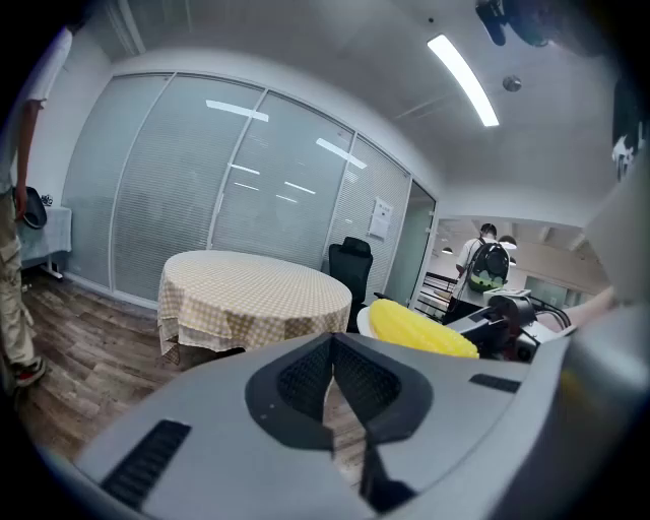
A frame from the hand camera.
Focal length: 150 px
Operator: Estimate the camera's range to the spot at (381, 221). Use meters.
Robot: 1.829 m
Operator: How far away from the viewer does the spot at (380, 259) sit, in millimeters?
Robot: 1954 mm
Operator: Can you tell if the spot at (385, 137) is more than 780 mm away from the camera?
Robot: yes
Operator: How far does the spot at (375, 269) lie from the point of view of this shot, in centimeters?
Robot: 194.8 cm
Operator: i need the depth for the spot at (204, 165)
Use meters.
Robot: 0.961 m
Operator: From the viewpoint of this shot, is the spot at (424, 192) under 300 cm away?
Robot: yes
